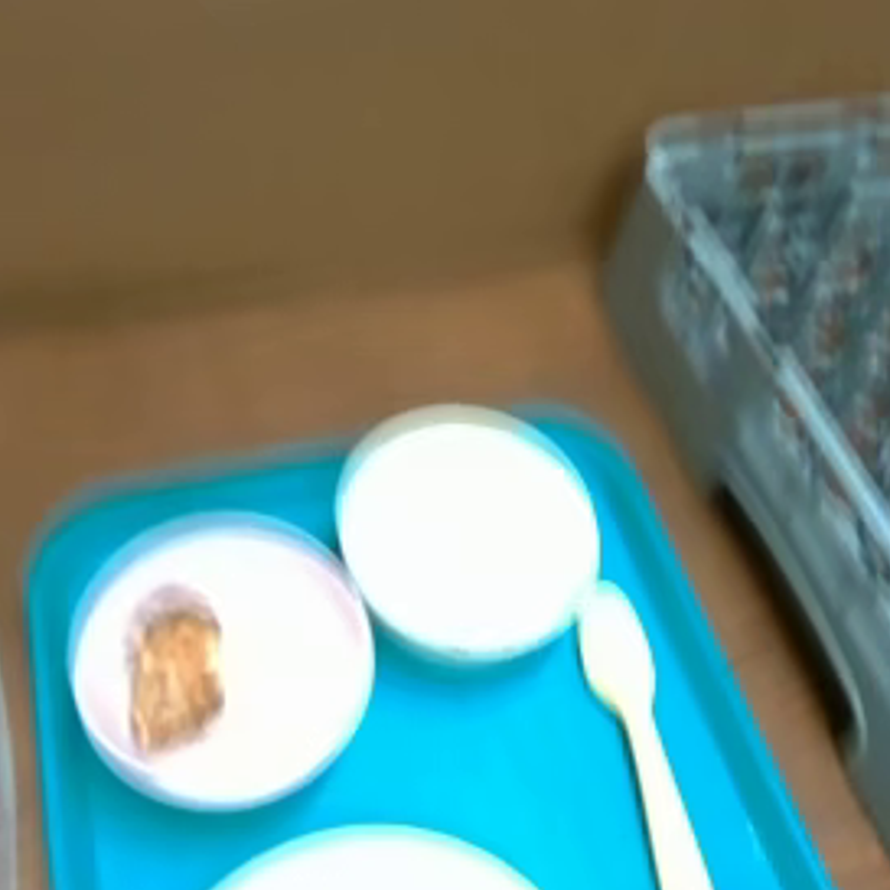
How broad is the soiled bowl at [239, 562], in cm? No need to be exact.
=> 12 centimeters
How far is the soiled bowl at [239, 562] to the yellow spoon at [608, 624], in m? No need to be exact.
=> 0.17 meters
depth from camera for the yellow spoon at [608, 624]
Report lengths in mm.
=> 503 millimeters
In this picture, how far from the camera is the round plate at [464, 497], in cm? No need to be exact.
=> 53 centimeters
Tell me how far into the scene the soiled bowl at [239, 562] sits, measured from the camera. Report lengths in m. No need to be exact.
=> 0.47 meters
